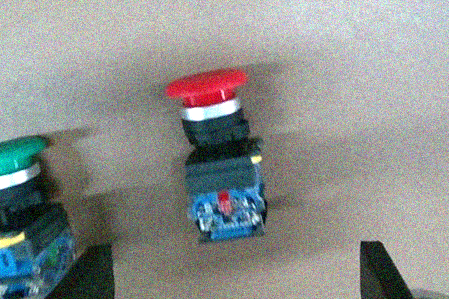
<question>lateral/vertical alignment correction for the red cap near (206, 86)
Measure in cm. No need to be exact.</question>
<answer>2 to the left; 6 up</answer>
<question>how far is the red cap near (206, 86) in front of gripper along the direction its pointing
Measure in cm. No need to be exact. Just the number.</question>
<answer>4</answer>
